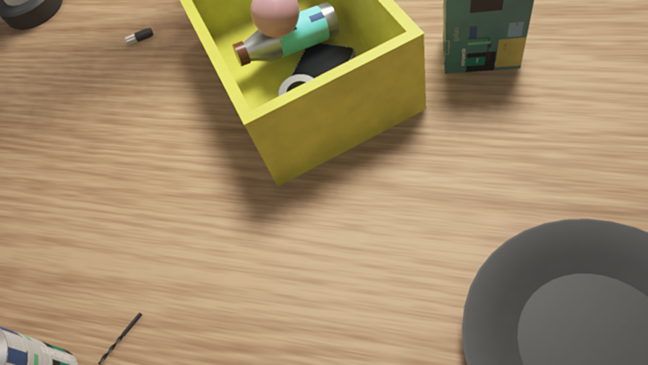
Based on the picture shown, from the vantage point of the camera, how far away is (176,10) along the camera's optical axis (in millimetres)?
788

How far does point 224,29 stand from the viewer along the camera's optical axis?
732 millimetres

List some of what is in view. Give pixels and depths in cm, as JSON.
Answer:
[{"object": "bottle", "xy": [300, 38], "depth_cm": 63.7}, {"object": "ball", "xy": [275, 16], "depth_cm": 57.7}, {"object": "plug", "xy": [139, 36], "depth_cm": 75.6}]

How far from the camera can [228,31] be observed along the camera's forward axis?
28.86 inches

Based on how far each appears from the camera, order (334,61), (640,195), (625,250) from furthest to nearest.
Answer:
(334,61) → (640,195) → (625,250)

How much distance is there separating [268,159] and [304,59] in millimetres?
190

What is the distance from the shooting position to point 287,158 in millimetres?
550

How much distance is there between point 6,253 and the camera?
1.993ft

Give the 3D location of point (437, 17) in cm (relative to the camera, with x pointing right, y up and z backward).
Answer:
(15.3, 22.1, -66.9)

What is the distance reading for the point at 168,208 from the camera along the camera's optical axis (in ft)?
1.95

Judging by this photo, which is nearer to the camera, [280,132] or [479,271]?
[479,271]

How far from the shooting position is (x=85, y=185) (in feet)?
2.10

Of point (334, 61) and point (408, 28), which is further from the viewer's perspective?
point (334, 61)

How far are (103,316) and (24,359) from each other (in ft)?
0.35

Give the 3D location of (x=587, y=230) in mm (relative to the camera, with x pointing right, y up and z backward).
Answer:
(248, -45, -467)

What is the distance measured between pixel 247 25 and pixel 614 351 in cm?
60.4

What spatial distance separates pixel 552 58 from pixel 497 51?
76 mm

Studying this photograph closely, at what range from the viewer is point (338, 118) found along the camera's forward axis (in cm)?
53.6
